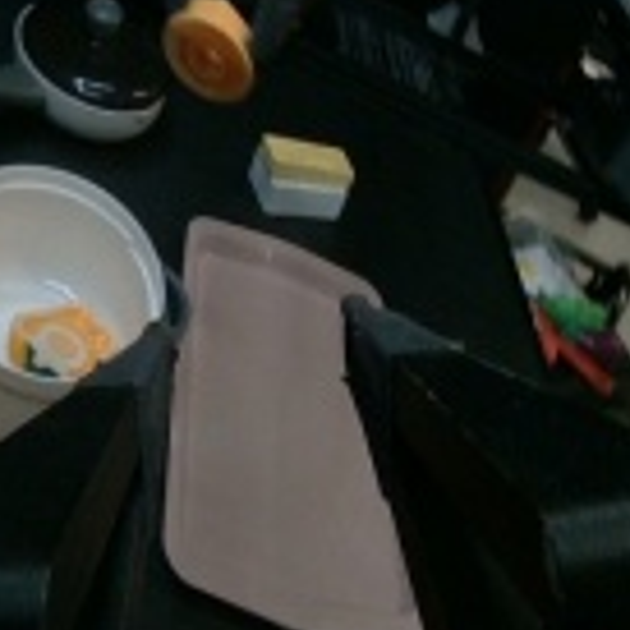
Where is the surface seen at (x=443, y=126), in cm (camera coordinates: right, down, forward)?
(12.8, -14.3, 73.0)

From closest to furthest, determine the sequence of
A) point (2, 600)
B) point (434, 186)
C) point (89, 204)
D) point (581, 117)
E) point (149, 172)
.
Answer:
point (2, 600) → point (89, 204) → point (149, 172) → point (434, 186) → point (581, 117)

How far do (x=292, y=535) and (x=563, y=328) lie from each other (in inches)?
26.78

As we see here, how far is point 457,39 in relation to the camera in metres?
0.884

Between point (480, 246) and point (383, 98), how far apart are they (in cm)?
15.6

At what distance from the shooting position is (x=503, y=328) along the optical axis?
0.585 metres

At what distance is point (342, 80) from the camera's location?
0.704 m

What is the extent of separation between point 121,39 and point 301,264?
18.4 cm

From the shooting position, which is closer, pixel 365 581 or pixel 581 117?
pixel 365 581

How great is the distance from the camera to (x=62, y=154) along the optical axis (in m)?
0.472

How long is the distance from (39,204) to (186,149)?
0.175m

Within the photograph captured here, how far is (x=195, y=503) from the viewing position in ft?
1.216

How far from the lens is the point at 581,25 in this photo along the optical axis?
850 mm

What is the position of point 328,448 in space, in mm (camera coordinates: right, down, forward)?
(7, 58, 432)

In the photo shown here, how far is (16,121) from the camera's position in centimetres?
47.0

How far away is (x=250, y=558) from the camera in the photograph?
1.207 feet

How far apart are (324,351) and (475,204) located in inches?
10.43

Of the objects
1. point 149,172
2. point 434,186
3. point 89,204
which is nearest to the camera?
point 89,204

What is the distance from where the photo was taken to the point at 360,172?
2.051 ft

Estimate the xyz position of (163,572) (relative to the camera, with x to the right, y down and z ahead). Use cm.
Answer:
(-7.2, 9.1, 34.2)

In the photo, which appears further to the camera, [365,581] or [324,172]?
[324,172]

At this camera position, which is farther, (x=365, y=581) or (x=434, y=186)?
(x=434, y=186)

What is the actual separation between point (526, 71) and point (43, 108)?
2.027 feet
